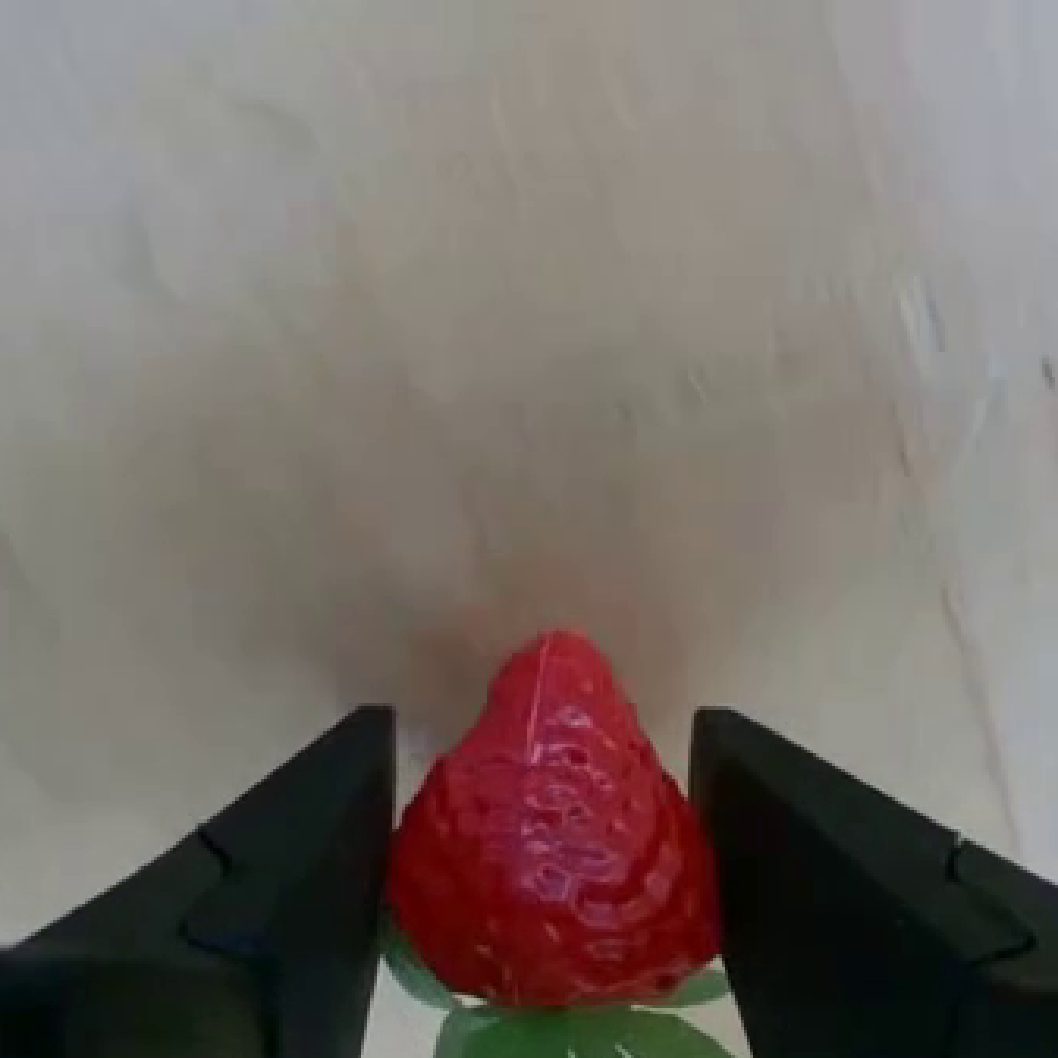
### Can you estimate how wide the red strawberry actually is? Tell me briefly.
It measures about 1 inch.

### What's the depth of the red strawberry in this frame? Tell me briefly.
Looks like 3 inches.

